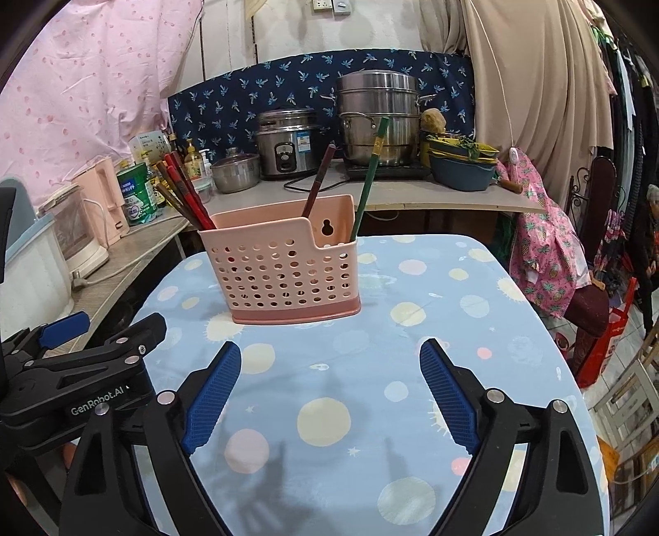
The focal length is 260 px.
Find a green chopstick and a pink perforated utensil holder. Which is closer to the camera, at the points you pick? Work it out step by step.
Green chopstick: pixel (383, 127), depth ≈ 20.5 cm
Pink perforated utensil holder: pixel (282, 266), depth ≈ 29.2 cm
Depths: 20.5 < 29.2
Closer to the camera: green chopstick
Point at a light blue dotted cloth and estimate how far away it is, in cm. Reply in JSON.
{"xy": [330, 438], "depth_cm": 20.4}
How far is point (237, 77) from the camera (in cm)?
82.2
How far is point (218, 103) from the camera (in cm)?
89.3
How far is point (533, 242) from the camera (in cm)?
66.3
